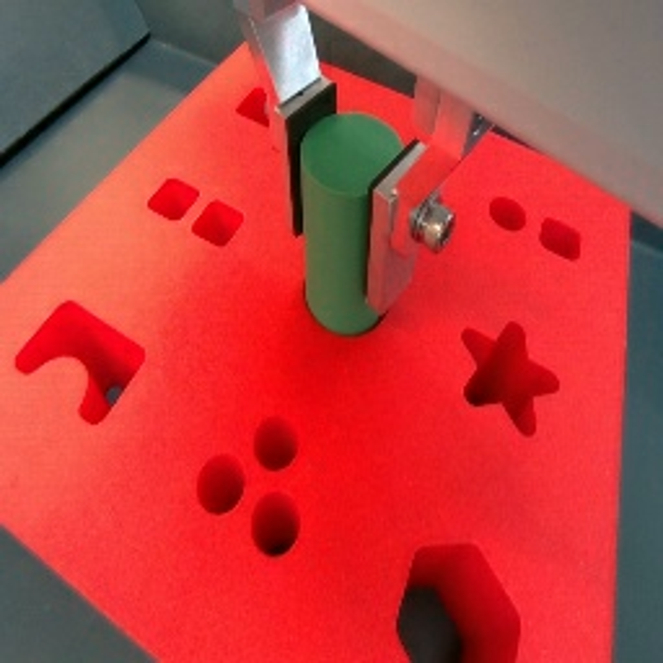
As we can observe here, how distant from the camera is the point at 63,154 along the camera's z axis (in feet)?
0.867

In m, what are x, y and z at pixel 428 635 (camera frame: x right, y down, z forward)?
(0.039, 0.085, 0.149)

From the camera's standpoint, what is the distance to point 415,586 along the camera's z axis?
5.93 inches

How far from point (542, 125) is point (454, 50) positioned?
0.018 metres

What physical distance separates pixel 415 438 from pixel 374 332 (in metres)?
0.035

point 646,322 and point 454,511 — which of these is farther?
point 646,322

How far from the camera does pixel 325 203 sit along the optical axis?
0.397ft

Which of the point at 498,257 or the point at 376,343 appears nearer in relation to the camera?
the point at 376,343

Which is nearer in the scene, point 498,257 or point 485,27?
point 485,27

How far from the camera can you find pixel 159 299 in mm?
157

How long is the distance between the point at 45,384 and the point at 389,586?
12.5 cm

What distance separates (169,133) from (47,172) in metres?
0.112

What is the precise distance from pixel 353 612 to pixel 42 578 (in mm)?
127

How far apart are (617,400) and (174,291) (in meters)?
0.171

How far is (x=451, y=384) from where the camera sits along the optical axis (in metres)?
0.148

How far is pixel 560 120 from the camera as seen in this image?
6.2 cm

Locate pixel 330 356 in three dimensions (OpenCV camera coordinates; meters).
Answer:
(0.002, 0.007, 0.150)

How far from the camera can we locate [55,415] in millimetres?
134

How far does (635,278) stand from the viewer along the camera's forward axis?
0.245m

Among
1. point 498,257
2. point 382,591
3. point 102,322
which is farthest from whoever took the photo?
point 498,257

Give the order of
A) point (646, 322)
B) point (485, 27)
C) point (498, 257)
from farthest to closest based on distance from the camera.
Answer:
1. point (646, 322)
2. point (498, 257)
3. point (485, 27)

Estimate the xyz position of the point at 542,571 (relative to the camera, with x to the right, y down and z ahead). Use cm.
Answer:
(6.6, 5.4, 12.0)

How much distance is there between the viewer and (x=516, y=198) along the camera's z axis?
19.6 centimetres
